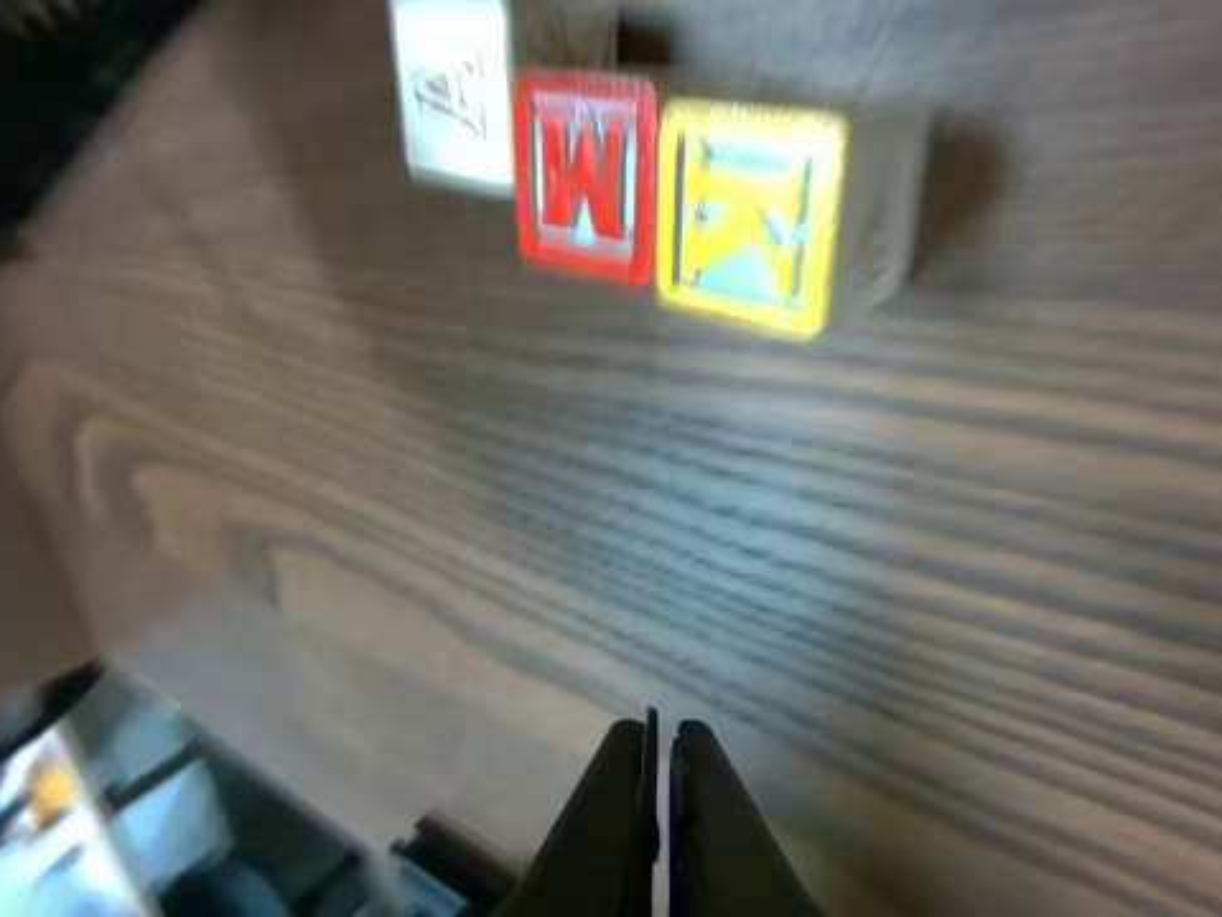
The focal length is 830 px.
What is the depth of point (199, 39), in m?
0.232
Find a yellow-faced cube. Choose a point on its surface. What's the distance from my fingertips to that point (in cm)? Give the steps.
Where the fingertips would meet: at (659, 759), depth ≈ 9.5 cm
Yellow-faced cube: at (752, 156), depth ≈ 11.3 cm
Forward = object depth - fingertip depth = 11.3 - 9.5 = 1.8 cm
Right of the fingertips ≈ 1.3 cm
Down from the fingertips ≈ -7.6 cm
Straight-line distance = sqrt(forward^2 + right^2 + down^2) = sqrt(1.8^2 + 1.3^2 + (-7.6)^2) = 7.9 cm
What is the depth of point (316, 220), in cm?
23.1
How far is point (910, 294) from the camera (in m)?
0.138
